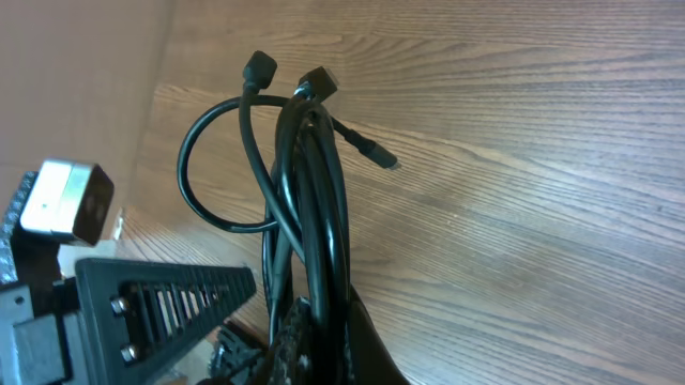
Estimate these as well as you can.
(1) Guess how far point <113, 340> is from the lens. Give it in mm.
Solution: 145
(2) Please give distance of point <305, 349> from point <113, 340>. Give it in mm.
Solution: 122
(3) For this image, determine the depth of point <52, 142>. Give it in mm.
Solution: 647
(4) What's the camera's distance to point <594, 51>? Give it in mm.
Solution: 350
